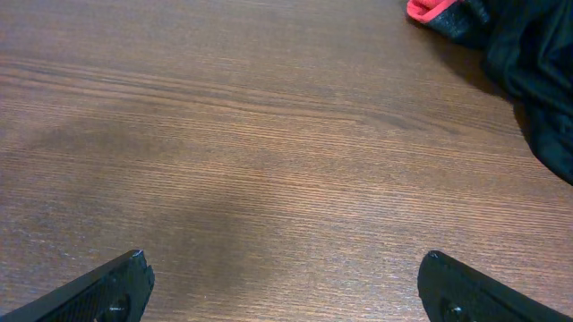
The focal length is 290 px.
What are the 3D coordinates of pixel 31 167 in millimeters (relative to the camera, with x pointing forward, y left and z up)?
(225, 197, -6)

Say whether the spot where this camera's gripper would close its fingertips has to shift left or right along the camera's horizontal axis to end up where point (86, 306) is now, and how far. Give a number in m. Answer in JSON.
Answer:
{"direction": "left", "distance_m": 0.045}

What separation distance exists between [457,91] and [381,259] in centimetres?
21.7

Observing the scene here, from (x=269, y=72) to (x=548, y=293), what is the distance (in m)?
0.298

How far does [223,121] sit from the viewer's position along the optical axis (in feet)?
0.872

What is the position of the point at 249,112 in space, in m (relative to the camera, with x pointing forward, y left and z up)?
(0.274, 0.033, 0.045)

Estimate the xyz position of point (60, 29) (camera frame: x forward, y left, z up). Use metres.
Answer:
(0.310, 0.241, 0.141)

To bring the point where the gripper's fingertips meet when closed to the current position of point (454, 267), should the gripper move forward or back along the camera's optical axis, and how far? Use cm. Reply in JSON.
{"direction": "back", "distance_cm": 1.7}

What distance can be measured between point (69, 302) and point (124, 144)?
0.680ft

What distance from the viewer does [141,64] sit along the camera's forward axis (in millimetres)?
293

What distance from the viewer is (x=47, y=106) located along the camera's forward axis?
25.6cm

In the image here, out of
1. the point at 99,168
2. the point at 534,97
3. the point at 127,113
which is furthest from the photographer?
the point at 534,97

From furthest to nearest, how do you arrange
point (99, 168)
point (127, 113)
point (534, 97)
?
point (534, 97) > point (127, 113) > point (99, 168)

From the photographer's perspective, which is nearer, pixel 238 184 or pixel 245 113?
pixel 238 184

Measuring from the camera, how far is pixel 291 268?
204mm

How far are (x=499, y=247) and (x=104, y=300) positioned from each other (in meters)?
0.267

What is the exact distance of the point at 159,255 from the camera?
200 millimetres

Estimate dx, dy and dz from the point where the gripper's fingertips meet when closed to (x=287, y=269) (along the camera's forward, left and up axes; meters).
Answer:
(0.109, -0.003, -0.042)

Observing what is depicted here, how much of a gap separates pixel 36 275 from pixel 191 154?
0.422 feet

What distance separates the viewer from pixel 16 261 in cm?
19.0

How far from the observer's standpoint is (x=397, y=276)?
8.19 inches

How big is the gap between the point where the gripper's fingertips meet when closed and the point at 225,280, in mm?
118

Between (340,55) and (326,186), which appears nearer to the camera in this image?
(326,186)

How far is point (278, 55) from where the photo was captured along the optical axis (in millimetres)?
319

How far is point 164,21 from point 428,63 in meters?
0.311

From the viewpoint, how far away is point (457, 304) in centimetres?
7.6
